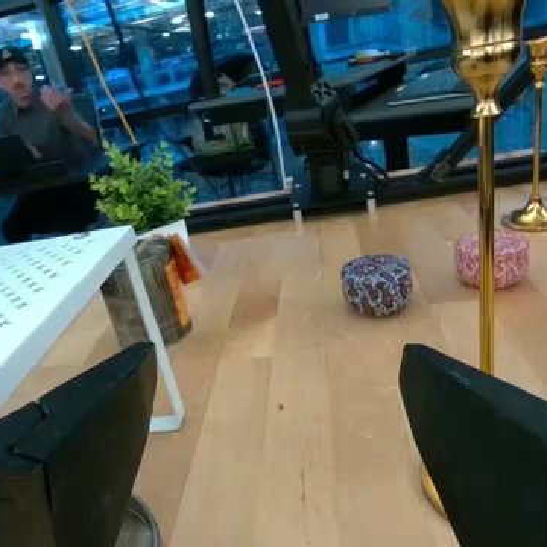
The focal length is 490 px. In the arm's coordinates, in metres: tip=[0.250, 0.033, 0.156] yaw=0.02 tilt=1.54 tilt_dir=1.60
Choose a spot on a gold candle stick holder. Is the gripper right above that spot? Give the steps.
Gold candle stick holder: at (491, 47)
Spot straight below the gripper: below the picture
Offset right in the picture ≈ 0.102 m
Offset up in the picture ≈ 0.113 m
Picture right, in the arm's axes = (cos(yaw), sin(yaw)) = (cos(0.02), sin(0.02)) = (1.000, 0.020)
Picture up, in the arm's axes = (-sin(yaw), cos(yaw)) = (-0.020, 1.000)
Move = offset right * picture right + offset up * picture up = 0.102 * (1.000, 0.020) + 0.113 * (-0.020, 1.000) = (0.100, 0.115) m
Target = tip + move = (0.250, 0.033) + (0.100, 0.115) = (0.350, 0.148) m
Distance to move = sqrt(0.100^2 + 0.115^2) = 0.152 m
Lined up (within 0.02 m)? 0.152 >= 0.02, so no
